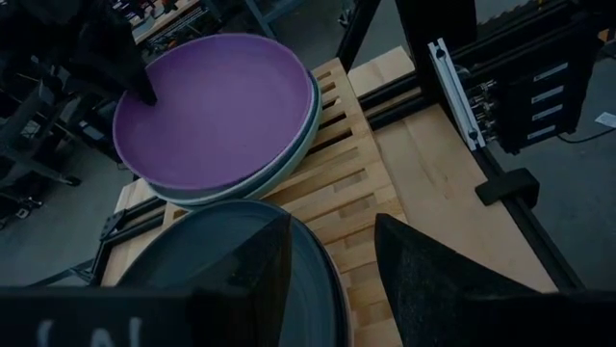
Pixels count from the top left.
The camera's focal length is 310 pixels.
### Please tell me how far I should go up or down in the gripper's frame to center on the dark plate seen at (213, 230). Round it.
Shift 7cm down.

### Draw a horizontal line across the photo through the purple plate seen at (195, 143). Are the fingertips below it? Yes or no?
Yes.

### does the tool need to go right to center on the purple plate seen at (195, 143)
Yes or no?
No

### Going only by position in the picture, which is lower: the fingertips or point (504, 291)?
Point (504, 291) is lower in the picture.

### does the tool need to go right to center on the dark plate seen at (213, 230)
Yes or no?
No

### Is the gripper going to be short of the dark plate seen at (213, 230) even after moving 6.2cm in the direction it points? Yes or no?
Yes

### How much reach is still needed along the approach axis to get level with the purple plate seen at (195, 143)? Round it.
Around 21cm to go.

